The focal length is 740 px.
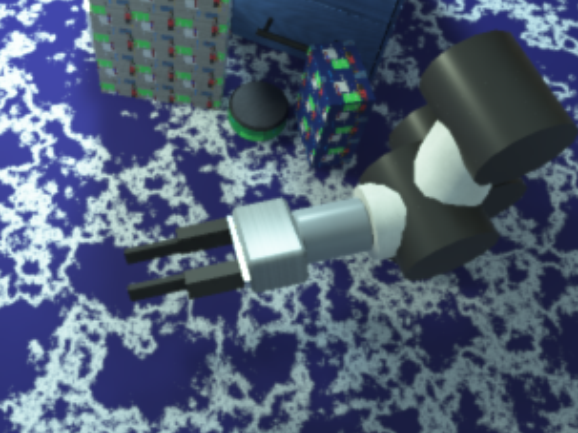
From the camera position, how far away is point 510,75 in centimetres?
73.1

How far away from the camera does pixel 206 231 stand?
0.83 meters

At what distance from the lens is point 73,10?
3.596 ft

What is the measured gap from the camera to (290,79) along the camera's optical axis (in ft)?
3.58

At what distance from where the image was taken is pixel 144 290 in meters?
0.78

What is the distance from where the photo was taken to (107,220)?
95.4cm

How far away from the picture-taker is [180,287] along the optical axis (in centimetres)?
79.1

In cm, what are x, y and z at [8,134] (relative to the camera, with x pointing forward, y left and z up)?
(98.8, 39.0, 11.3)

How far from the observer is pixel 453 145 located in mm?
769

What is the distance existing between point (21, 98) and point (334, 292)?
0.51 m

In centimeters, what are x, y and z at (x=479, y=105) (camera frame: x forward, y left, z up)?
(73.0, -18.2, 10.8)

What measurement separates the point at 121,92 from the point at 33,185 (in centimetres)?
18.6

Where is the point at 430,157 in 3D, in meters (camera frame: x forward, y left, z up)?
(0.791, -0.146, 0.063)

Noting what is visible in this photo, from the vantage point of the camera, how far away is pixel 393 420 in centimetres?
89.8

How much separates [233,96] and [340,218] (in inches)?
11.86
